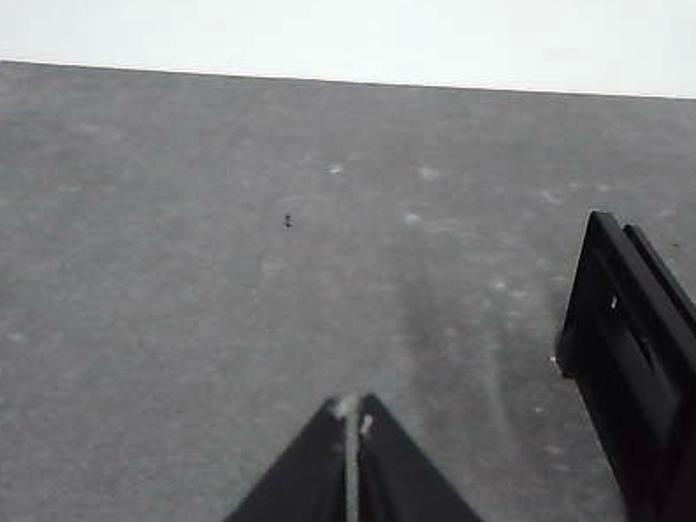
From the viewpoint of this photo, the spot at (x=667, y=241) is 19.1 in away.
From the viewpoint of this photo, the spot at (x=303, y=299) is 16.0 in away.
From the viewpoint of this photo, the rack at (x=691, y=415) is 9.5 in away.
